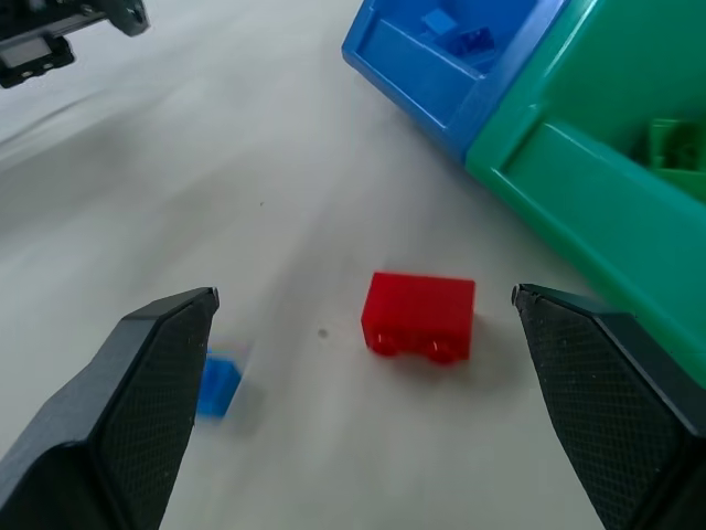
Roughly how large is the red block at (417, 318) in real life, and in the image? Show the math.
Physical size ≈ 3.0 cm
Opposite edges: (363, 313), (471, 323)
Apparent size = √((471 − 363)² + (323 − 313)²) = 108 px
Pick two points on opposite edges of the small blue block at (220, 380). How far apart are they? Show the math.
Physical size ≈ 1.7 cm
Opposite edges: (214, 416), (224, 359)
Apparent size = √((224 − 214)² + (416 − 359)²) = 58 px
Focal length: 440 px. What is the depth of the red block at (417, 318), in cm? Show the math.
Depth = focal length × physical size / apparent size = 440 × 3.0 / 108 = 12.2 cm
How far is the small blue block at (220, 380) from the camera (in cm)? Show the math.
Depth = focal length × physical size / apparent size = 440 × 1.7 / 58 = 12.9 cm
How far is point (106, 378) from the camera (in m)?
0.062
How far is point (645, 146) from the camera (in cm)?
13.8
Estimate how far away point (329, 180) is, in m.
0.195
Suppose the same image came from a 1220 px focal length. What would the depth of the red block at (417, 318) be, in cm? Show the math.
Depth = focal length × physical size / apparent size = 1220 × 3.0 / 108 = 33.9 cm
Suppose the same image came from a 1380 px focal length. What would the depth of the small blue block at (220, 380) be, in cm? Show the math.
Depth = focal length × physical size / apparent size = 1380 × 1.7 / 58 = 40.4 cm
